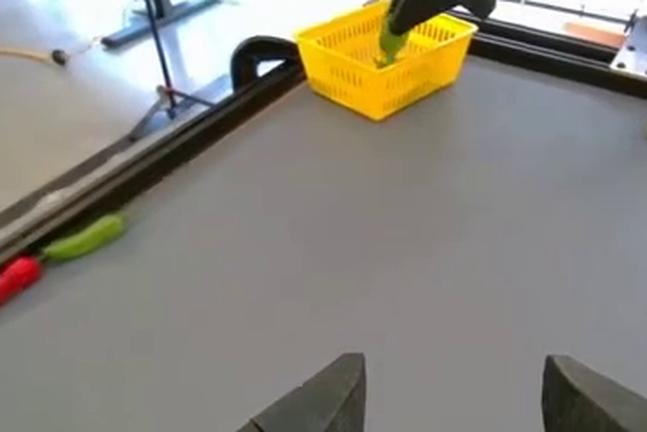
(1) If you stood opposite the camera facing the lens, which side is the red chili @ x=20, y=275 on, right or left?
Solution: right
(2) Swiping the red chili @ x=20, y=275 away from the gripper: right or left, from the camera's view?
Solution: left
